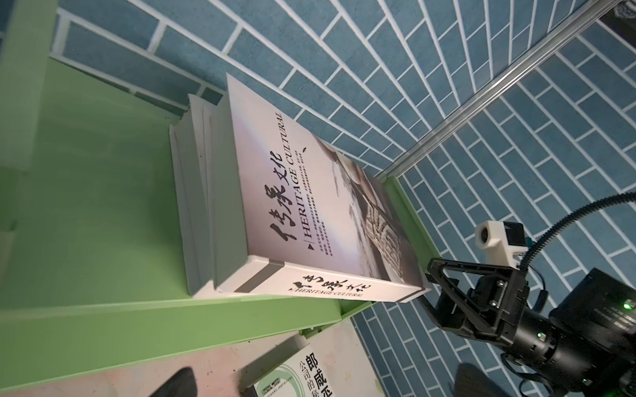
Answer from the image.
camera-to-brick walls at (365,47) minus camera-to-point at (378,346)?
Something like -37.8 centimetres.
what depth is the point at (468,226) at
It's 68.0 centimetres away.
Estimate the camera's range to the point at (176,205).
Its depth is about 23.5 centimetres.
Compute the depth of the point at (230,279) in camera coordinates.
15.9 centimetres, roughly.
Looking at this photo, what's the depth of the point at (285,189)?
The camera is 21.0 centimetres from the point at (285,189).
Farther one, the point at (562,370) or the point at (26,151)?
The point at (562,370), by depth.
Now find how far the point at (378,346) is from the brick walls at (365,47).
Close to 75.4 centimetres.
